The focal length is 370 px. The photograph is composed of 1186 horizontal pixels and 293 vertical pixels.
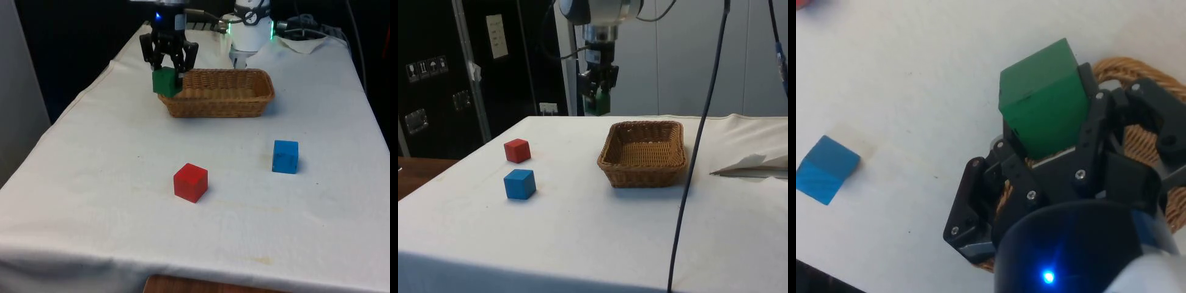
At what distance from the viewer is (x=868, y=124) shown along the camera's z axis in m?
0.433

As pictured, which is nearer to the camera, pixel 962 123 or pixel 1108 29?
pixel 1108 29

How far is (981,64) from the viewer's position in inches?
14.89

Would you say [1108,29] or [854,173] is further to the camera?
[854,173]

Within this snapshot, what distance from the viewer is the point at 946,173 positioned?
46.3 centimetres

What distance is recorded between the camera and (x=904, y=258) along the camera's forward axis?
0.565m

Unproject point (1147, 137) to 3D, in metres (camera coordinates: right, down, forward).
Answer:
(0.161, -0.017, 0.388)

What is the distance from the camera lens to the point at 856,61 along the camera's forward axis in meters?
0.390

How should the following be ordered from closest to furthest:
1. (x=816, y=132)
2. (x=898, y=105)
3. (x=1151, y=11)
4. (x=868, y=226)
(x=1151, y=11) < (x=898, y=105) < (x=816, y=132) < (x=868, y=226)

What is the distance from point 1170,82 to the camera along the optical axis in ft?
0.990

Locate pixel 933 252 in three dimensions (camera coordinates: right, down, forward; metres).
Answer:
(-0.087, 0.146, 0.549)

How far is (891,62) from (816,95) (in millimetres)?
103

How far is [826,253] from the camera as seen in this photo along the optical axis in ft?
1.886

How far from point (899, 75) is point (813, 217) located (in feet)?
0.884

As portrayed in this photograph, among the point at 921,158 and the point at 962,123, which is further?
the point at 921,158

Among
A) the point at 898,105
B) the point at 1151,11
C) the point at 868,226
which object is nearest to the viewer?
the point at 1151,11

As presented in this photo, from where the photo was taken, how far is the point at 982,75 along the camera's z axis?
15.13 inches

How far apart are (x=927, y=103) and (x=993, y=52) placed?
0.094m

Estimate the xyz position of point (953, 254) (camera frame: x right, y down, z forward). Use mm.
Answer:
(-57, 150, 549)

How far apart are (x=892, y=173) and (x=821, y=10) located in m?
0.200

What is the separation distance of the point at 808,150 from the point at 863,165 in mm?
68

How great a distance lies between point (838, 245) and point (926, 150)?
23.6 cm

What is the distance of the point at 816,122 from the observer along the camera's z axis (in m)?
0.438
